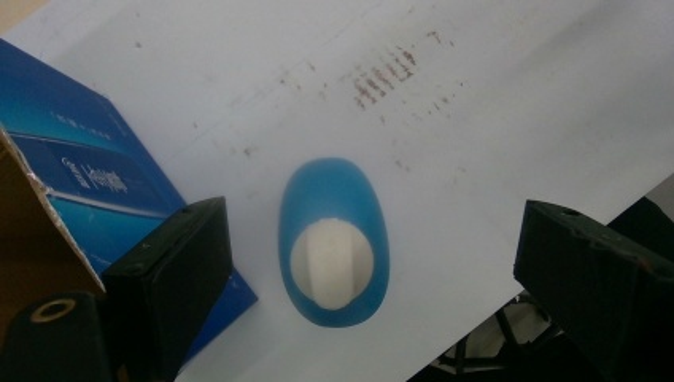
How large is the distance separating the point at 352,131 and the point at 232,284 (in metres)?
0.17

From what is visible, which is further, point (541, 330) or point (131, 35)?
point (541, 330)

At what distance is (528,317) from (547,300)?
3.064ft

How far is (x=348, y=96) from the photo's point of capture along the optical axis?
1.090 ft

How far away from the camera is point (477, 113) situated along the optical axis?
1.081 feet

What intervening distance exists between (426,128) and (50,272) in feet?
1.10

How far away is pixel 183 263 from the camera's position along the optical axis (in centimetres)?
7.4

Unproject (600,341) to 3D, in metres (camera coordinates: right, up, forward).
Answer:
(0.053, -0.030, 0.069)

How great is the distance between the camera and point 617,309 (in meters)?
0.07

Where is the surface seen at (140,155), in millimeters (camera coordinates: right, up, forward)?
(-175, 32, 306)

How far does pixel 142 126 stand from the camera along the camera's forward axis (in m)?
0.33

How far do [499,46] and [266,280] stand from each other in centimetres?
31.7

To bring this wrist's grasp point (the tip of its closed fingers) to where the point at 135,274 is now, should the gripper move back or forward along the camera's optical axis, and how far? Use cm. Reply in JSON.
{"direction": "back", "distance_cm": 5.3}

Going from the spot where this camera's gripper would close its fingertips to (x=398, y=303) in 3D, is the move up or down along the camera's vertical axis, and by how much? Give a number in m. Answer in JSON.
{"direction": "down", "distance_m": 0.096}

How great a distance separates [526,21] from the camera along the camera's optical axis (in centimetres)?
33.4

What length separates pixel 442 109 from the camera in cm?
33.0

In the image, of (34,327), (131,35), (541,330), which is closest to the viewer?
(34,327)

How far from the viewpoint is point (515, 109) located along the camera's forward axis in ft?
1.08

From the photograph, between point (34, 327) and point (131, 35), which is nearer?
point (34, 327)

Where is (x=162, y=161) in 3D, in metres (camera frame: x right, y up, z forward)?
(-0.167, 0.029, 0.329)

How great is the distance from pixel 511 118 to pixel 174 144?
324 mm

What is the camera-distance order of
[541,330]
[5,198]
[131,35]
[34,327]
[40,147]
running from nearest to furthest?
[34,327], [40,147], [5,198], [131,35], [541,330]

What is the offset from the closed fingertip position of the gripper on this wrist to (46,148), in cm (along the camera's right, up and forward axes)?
(-17.0, 3.1, 7.6)

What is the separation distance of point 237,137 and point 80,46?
18.6cm

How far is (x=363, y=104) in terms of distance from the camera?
332 millimetres

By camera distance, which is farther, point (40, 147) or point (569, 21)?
point (569, 21)

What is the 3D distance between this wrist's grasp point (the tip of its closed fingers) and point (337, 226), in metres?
0.02
